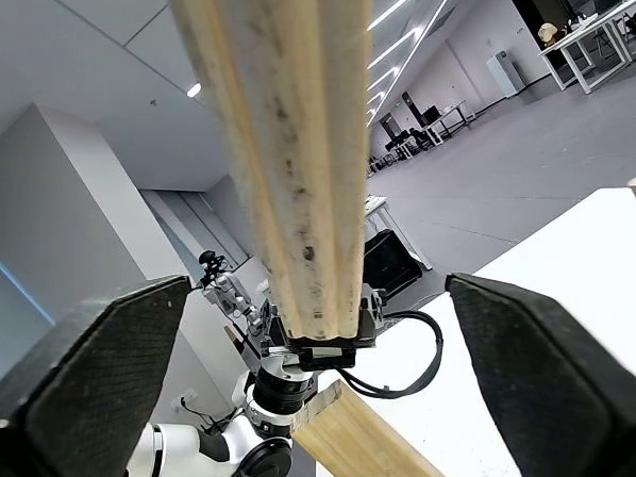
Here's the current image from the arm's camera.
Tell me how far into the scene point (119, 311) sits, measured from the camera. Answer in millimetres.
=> 68 millimetres
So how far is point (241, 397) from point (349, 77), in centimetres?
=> 38.9 centimetres
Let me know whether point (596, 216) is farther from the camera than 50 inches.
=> no
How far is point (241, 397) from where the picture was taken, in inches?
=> 14.7 inches
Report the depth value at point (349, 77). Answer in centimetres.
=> 6.9 centimetres
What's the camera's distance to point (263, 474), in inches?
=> 13.0 inches
